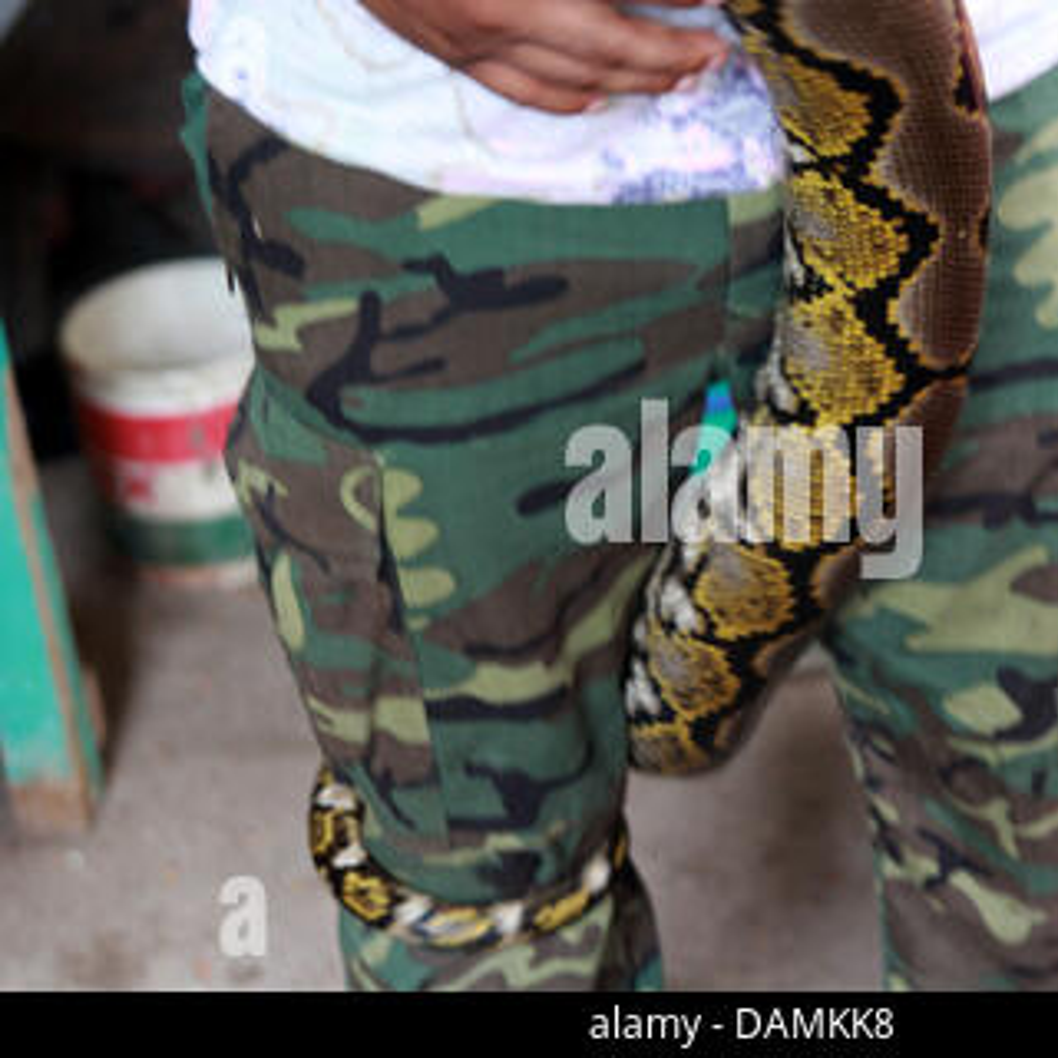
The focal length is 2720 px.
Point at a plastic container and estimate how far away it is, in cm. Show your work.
Location: (163, 414)
Endpoints: (147, 269), (183, 580)
Size in the image = √((183 - 147)² + (580 - 269)²) = 313 px
Actual size ≈ 33.0 cm
Depth = focal length · actual size / size in the image = 2720 · 33.0 / 313 = 286.8 cm
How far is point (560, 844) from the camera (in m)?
1.678
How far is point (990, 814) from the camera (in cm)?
167.9
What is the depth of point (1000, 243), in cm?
154.8
